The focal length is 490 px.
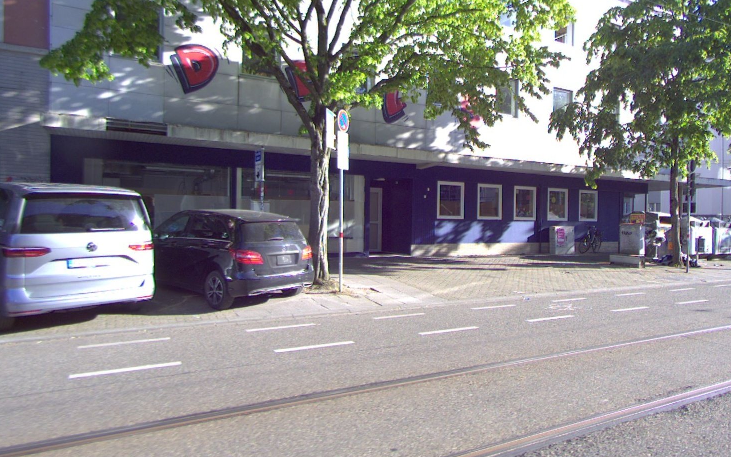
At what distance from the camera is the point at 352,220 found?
52.9ft

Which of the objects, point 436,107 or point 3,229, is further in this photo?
point 436,107

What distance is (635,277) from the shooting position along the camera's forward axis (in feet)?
40.8

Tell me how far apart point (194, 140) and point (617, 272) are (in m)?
12.1

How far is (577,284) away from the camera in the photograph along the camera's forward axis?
1113 centimetres

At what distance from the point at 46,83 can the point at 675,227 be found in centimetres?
1894

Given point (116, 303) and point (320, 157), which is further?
point (320, 157)

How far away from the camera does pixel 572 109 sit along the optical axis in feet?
48.2

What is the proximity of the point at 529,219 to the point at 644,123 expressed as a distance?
579cm

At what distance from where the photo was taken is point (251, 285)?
8.18m

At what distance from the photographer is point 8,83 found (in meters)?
12.0

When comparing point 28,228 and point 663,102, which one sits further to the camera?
point 663,102

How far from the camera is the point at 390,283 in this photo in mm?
10402

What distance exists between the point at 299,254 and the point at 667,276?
10.1m

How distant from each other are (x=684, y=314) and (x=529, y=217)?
1242 cm

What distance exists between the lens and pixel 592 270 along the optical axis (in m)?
13.3

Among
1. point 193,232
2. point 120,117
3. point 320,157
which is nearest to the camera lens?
point 193,232

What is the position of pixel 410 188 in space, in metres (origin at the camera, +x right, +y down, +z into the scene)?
(1.57, -1.34, 16.91)

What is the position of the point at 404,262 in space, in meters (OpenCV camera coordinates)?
(1.11, 0.90, 13.75)

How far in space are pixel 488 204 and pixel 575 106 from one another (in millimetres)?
5973

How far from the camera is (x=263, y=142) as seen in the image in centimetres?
1395

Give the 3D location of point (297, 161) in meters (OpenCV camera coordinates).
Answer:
(-2.03, -1.96, 15.06)

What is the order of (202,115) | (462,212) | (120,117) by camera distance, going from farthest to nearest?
1. (462,212)
2. (202,115)
3. (120,117)
